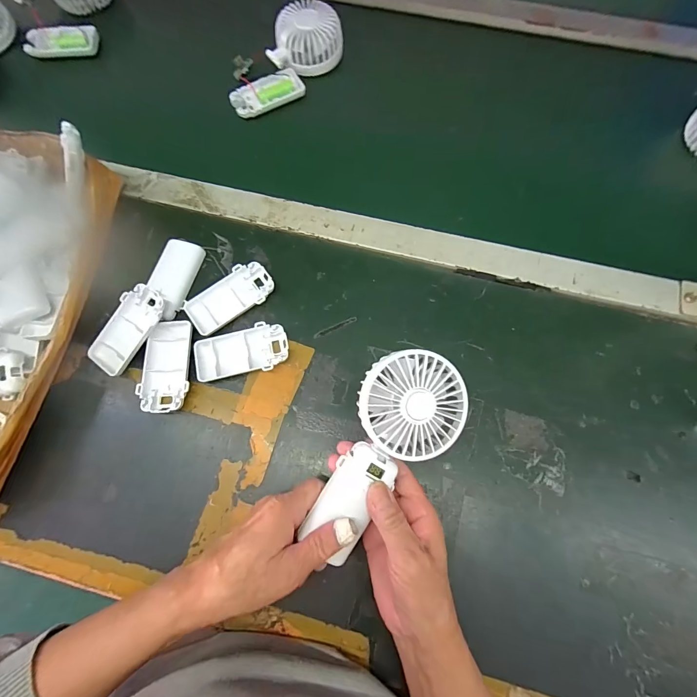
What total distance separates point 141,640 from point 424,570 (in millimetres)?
192

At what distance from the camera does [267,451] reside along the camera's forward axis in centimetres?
35.3

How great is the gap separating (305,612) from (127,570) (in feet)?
0.550

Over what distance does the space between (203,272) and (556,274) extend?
1.313 ft

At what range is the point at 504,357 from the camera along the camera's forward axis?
14.92 inches

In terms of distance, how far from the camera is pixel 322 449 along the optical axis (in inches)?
13.94

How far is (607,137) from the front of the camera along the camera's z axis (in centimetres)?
54.1

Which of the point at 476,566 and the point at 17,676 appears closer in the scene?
the point at 17,676

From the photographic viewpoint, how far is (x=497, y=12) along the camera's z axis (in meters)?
0.533

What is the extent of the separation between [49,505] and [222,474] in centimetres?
16.7

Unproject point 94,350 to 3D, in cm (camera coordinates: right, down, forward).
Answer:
(-26.8, 0.2, 37.2)

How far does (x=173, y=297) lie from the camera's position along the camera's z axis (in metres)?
0.390

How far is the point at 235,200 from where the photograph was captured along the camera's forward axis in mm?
428

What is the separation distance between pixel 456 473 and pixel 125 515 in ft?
1.059

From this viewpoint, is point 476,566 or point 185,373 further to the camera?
point 185,373

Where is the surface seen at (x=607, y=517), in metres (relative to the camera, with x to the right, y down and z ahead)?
(0.242, 0.158, 0.330)

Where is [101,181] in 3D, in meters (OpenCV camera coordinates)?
(-0.270, -0.183, 0.385)

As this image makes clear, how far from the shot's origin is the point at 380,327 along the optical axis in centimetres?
39.0

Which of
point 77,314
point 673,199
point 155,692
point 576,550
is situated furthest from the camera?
point 673,199

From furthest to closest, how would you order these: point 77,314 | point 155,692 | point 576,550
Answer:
point 77,314, point 576,550, point 155,692

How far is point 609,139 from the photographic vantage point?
1.776 feet

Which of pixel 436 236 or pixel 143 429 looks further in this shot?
pixel 436 236

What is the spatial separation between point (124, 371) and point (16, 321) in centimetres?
11.0
